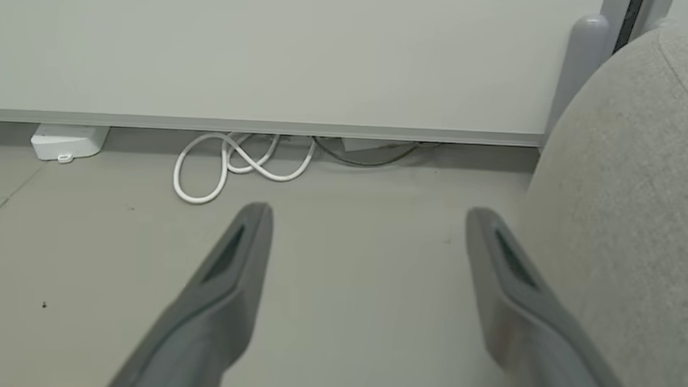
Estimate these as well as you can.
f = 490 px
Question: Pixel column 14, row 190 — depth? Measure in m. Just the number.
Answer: 0.718

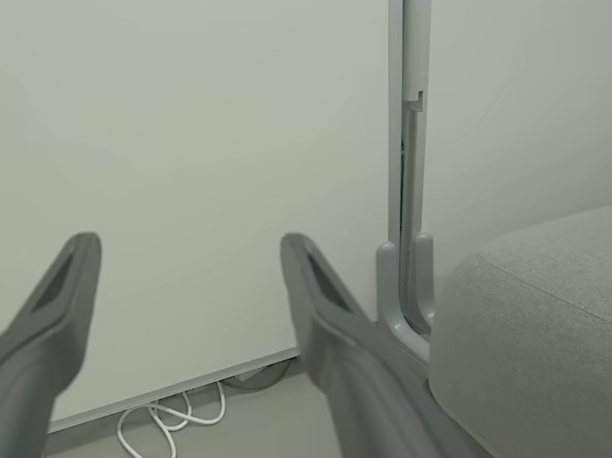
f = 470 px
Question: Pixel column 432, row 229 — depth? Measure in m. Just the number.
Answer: 0.969

